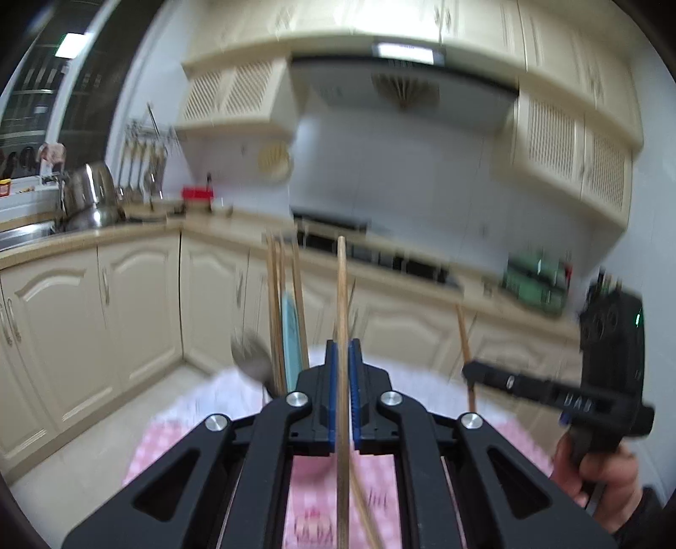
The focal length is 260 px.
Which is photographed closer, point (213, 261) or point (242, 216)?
point (213, 261)

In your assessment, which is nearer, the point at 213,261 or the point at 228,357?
the point at 213,261

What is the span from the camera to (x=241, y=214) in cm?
152.2

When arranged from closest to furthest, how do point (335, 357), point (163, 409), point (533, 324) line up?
point (335, 357) → point (533, 324) → point (163, 409)

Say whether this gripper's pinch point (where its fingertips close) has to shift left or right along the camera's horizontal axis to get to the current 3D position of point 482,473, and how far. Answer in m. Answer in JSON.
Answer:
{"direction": "right", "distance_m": 0.036}

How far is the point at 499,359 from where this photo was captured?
74.3 cm

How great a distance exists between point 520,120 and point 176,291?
170.9cm

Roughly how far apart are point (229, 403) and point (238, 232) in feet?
2.749

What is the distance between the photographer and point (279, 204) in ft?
4.766

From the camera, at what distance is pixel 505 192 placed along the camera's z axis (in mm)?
1087

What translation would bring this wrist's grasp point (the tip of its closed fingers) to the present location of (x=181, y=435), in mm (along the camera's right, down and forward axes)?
(-186, 144, 92)

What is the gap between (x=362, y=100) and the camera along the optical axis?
1.081m

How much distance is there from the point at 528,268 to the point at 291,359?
98.1 centimetres

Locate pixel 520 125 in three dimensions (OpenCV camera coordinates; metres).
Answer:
(0.734, -0.645, 0.725)

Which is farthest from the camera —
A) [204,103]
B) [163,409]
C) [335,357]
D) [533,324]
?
[204,103]

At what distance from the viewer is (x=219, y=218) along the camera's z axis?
4.244 ft

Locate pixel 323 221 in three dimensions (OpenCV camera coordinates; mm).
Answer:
(-64, -227, 950)

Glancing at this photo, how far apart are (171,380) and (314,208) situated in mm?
1222

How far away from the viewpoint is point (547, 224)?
104.6 centimetres

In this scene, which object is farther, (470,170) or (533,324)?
(470,170)

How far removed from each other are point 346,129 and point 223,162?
0.856 m

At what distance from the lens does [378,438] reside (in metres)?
0.067

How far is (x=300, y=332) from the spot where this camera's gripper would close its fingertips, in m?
0.124

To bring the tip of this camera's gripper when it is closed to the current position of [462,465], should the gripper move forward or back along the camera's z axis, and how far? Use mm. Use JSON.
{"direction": "back", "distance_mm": 76}

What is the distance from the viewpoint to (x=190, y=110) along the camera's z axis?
1135 millimetres

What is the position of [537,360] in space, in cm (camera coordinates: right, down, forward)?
(70.3, 27.9, 70.3)

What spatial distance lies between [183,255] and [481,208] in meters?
1.452
